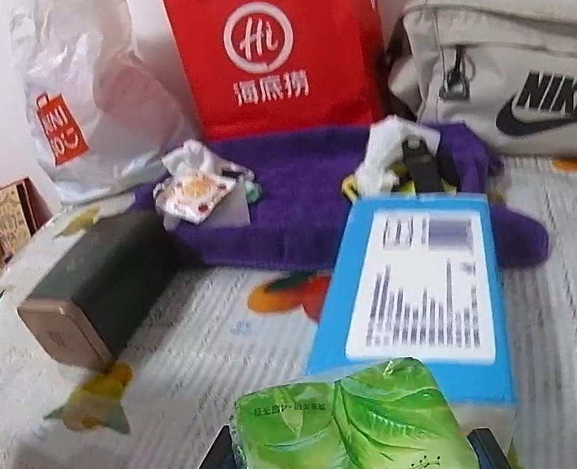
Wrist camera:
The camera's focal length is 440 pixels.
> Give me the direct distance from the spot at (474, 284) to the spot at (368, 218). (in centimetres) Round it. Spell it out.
eight centimetres
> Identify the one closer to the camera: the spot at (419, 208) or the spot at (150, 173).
the spot at (419, 208)
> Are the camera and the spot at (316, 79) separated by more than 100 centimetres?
no
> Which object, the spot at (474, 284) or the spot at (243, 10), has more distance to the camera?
the spot at (243, 10)
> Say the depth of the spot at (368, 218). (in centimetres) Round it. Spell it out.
twenty-six centimetres
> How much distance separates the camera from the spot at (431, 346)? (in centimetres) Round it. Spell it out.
seventeen centimetres
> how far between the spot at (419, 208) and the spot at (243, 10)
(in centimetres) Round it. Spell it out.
thirty-five centimetres
